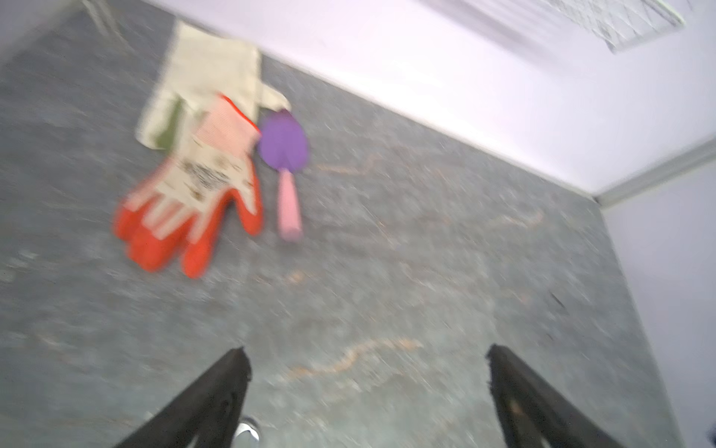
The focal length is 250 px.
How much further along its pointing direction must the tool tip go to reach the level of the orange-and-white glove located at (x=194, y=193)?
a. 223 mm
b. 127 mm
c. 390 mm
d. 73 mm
a
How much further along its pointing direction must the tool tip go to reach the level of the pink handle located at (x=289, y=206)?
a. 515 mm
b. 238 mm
b
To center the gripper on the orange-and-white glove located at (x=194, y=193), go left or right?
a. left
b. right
a
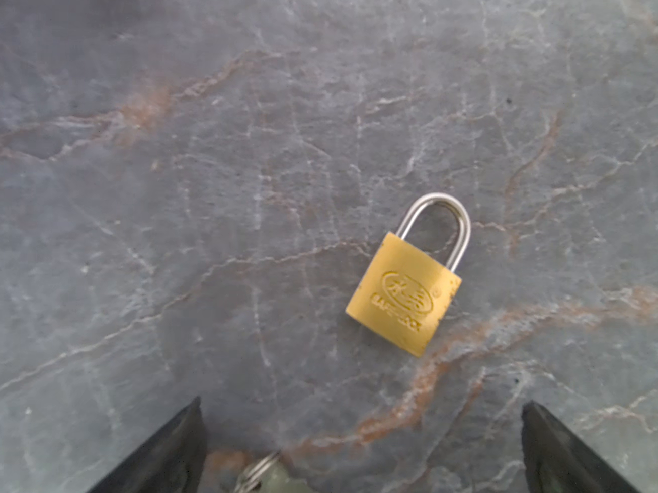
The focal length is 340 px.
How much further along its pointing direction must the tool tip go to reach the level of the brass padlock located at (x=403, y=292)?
14 mm.
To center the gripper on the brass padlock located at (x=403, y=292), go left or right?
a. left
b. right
b
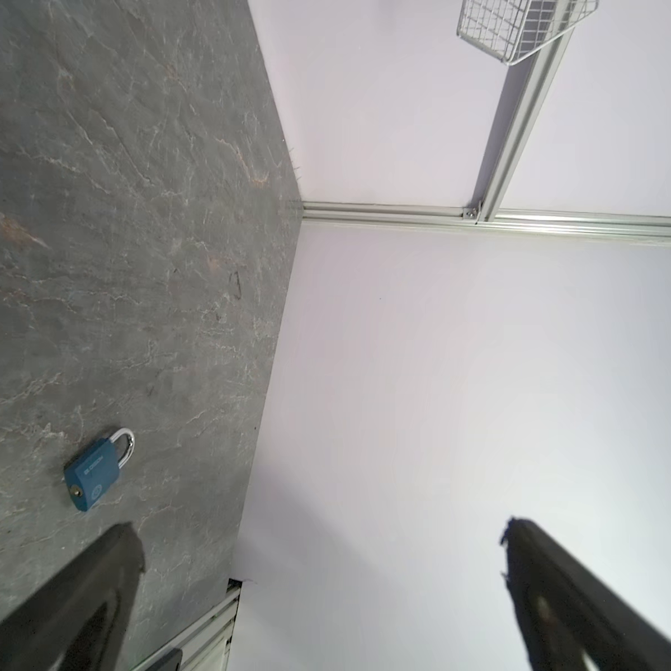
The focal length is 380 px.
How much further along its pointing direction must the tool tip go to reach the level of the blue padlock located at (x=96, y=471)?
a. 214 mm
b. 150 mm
b
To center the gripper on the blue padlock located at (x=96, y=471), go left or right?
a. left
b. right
a
